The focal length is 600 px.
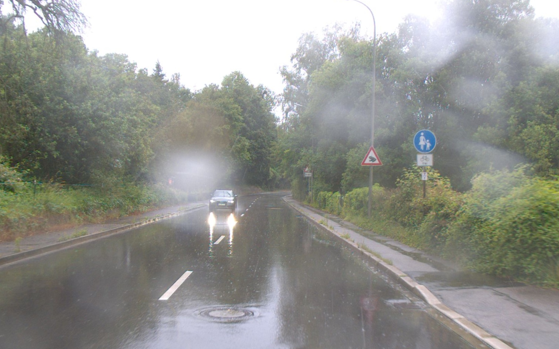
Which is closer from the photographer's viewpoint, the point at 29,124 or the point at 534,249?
the point at 534,249

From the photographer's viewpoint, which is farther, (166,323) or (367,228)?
(367,228)

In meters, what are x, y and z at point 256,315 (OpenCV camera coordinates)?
(-0.29, 1.69, 7.51)

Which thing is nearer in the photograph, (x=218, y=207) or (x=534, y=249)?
(x=534, y=249)

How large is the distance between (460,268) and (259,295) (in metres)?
4.36

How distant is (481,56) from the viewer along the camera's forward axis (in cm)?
3405

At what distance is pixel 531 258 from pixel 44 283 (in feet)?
49.4

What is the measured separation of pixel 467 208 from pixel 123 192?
23.8 meters

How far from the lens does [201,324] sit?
6827 mm

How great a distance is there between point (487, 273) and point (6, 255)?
941 centimetres

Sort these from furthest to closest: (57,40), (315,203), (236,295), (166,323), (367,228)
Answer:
(315,203), (367,228), (57,40), (236,295), (166,323)

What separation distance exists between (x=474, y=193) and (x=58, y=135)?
1830cm

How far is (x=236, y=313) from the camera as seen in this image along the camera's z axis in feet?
25.1

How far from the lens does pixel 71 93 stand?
24125mm

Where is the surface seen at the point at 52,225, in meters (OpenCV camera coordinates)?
(-7.06, 1.51, 18.69)

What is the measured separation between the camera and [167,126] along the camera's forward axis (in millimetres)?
49333

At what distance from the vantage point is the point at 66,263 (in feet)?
68.0

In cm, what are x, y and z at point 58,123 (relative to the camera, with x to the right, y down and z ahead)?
(-901, -197, 2453)

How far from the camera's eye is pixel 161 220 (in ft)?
95.8

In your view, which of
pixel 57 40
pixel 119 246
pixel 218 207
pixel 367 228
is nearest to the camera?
pixel 57 40

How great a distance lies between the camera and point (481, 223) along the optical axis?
451 inches

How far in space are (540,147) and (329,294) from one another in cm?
2410

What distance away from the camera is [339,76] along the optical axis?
48238 mm
